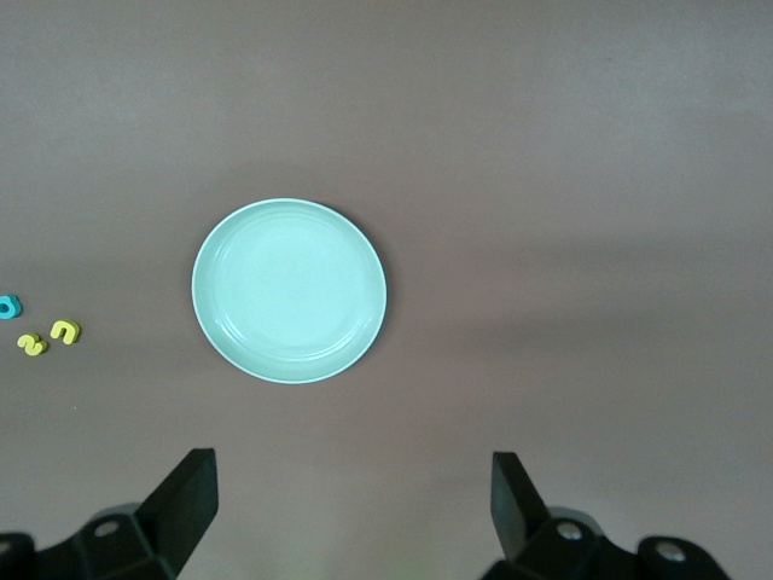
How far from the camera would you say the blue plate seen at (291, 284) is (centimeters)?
50.0 cm.

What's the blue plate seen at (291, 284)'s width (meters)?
0.199 m.

